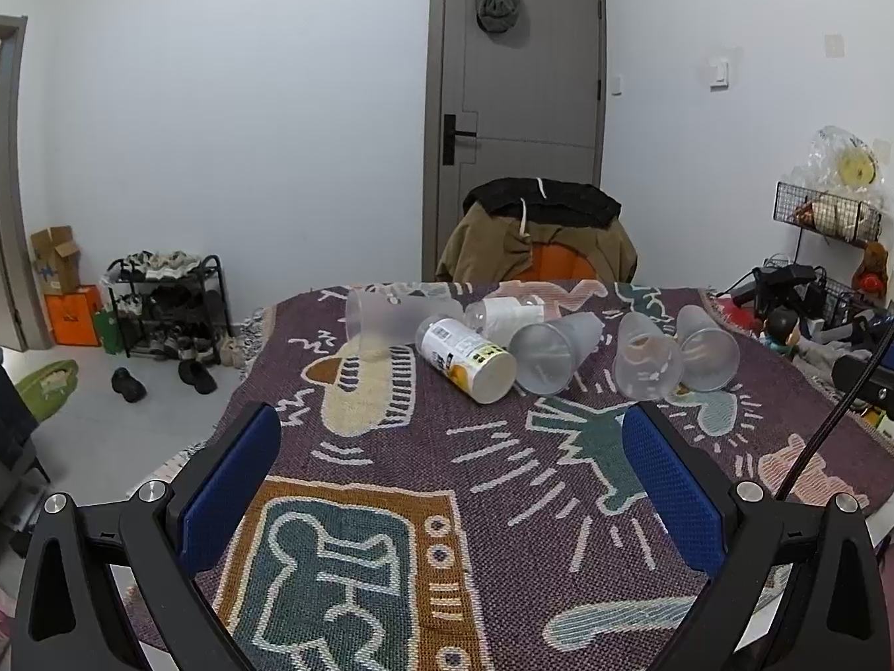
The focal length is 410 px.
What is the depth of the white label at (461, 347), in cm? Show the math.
Actual size ≈ 6.0 cm
Edges: (441, 372), (474, 331)
Apparent size = sqrt((474 - 441)^2 + (372 - 331)^2) = 53 px
Depth = focal length * actual size / apparent size = 410 * 6.0 / 53 = 46.4 cm
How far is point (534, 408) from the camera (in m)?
0.433
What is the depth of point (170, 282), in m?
1.602
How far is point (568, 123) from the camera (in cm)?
184.5
